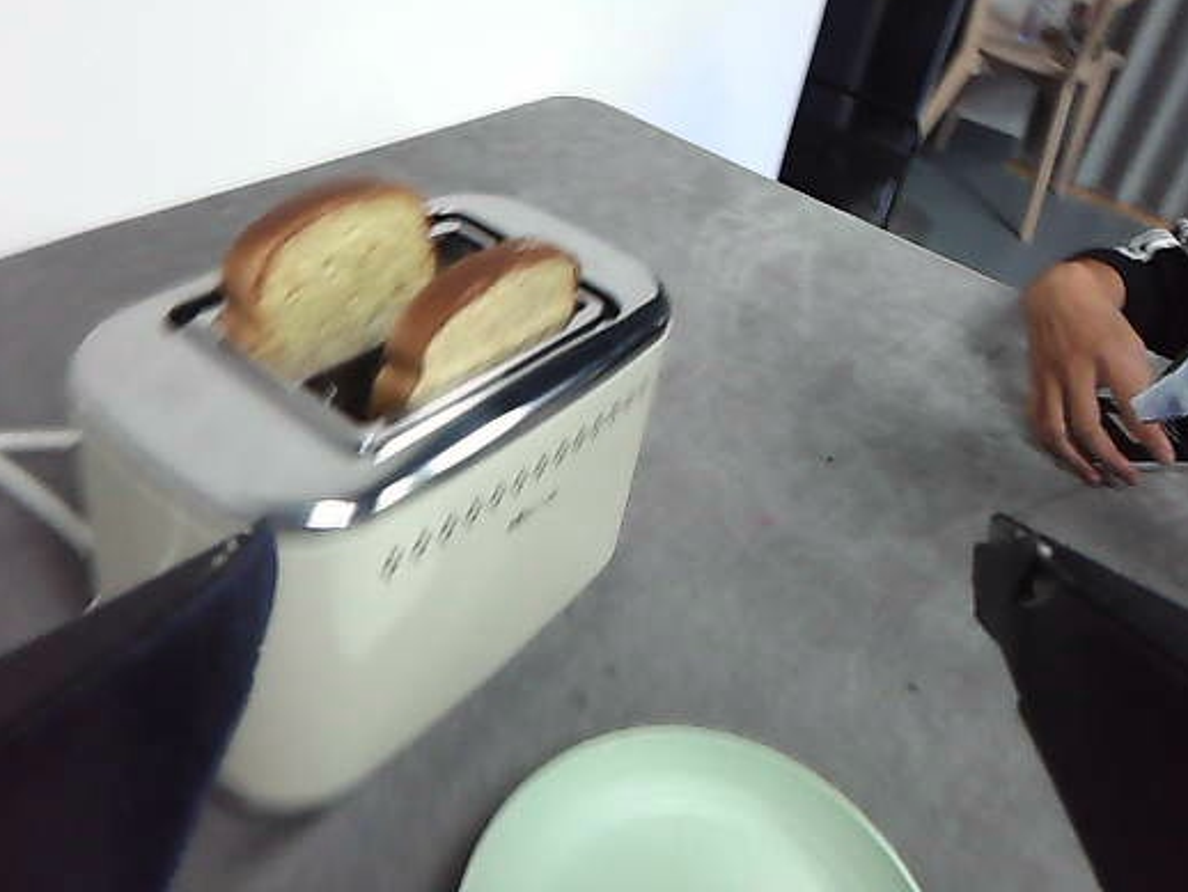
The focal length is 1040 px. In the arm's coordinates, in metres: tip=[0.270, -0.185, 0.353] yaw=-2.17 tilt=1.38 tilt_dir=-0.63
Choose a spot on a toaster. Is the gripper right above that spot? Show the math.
Toaster: pixel (374, 526)
Going straight down, the gripper lands: below the picture
Error right in the picture: about -0.068 m
Error up in the picture: about 0.179 m
Picture right, in the arm's axes = (cos(yaw), sin(yaw)) = (cos(-2.17), sin(-2.17)) = (-0.564, -0.826)
Picture up, in the arm's axes = (-sin(yaw), cos(yaw)) = (0.826, -0.564)
Move = error right * picture right + error up * picture up = -0.068 * (-0.564, -0.826) + 0.179 * (0.826, -0.564) = (0.186, -0.045) m
Goal = tip + move = (0.270, -0.185) + (0.186, -0.045) = (0.456, -0.230) m
Length of the move = sqrt(0.186^2 + (-0.045)^2) = 0.191 m
Lined up (within 0.02 m)? 0.191 >= 0.02, so no
